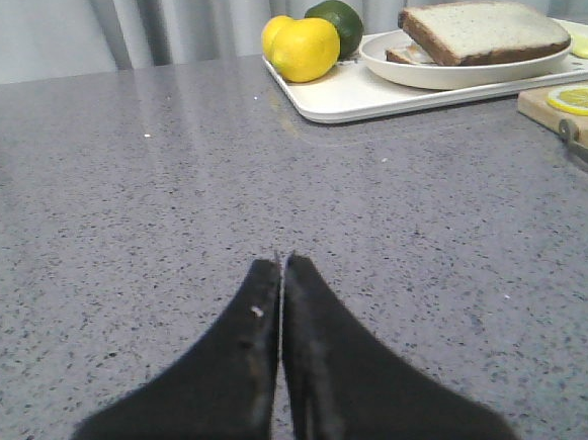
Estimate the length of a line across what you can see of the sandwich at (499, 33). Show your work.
True size ≈ 14.7 cm
Edge pixels: (407, 33), (568, 33)
Size in pixels = 568 - 407 = 161 px
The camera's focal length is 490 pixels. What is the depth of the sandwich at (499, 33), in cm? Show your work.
Distance from the camera = focal length * true size / size in pixels = 490 * 14.7 / 161 = 44.7 cm
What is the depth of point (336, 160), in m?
0.355
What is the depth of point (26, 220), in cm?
32.3
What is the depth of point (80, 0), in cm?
64.1
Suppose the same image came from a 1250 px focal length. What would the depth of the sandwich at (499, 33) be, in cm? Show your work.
Distance from the camera = focal length * true size / size in pixels = 1250 * 14.7 / 161 = 114.1 cm
